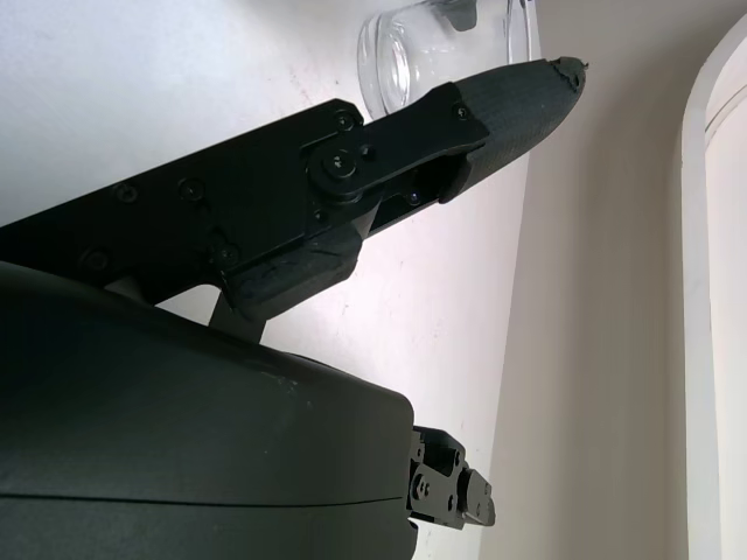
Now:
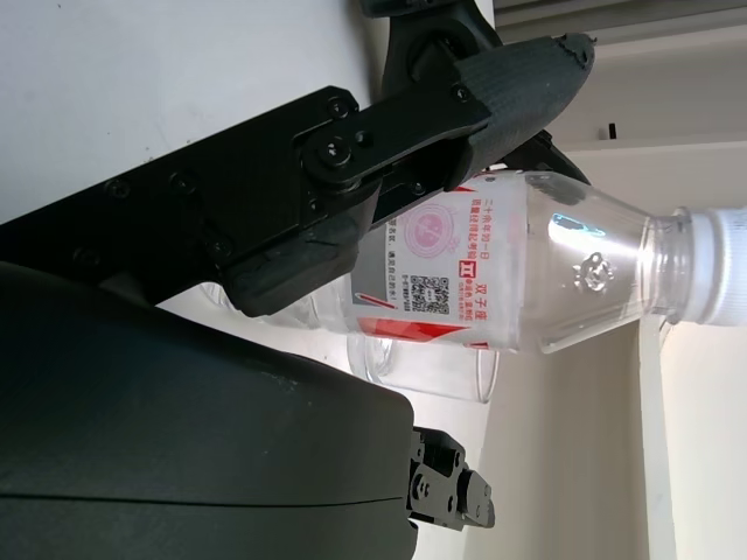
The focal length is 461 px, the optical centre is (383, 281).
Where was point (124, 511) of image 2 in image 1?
on the gripper
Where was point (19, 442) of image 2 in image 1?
on the gripper
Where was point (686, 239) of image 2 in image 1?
out of view
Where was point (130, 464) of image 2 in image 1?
on the gripper
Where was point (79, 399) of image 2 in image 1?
on the gripper
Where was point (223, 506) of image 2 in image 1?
on the gripper
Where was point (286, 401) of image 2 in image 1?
on the gripper
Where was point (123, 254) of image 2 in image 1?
on the gripper
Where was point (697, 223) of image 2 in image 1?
out of view
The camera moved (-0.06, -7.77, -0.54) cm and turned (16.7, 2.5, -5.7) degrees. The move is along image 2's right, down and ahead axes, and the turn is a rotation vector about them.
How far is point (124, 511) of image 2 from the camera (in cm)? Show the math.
Match in image 1: it moves with the camera, so can't triangulate
Depth ≈ 5.0 cm
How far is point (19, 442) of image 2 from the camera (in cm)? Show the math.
Match in image 1: it moves with the camera, so can't triangulate
Depth ≈ 4.3 cm
